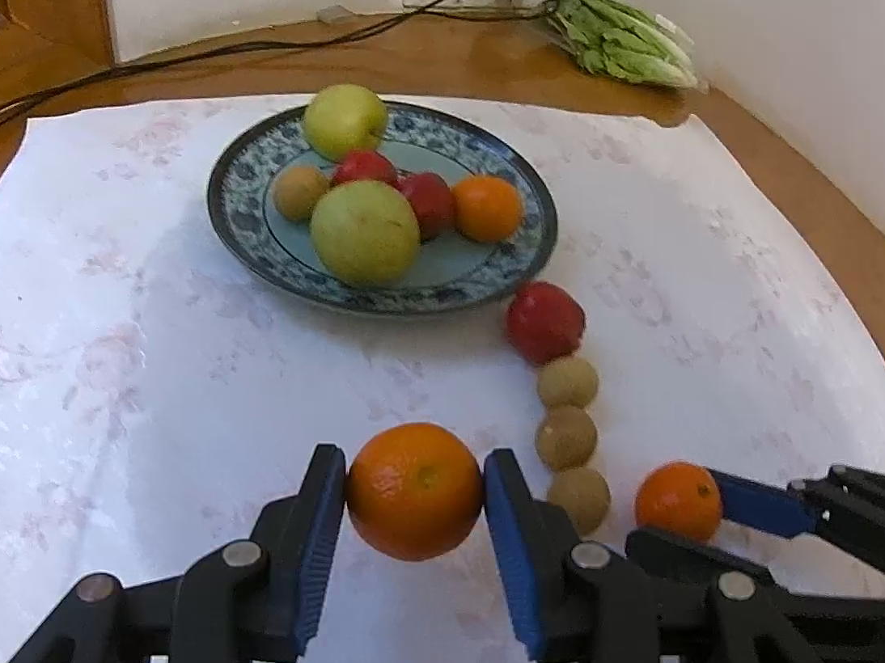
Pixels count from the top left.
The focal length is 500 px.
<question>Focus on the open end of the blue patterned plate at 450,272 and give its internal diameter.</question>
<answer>16.4 cm</answer>
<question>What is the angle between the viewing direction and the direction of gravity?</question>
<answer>40°</answer>
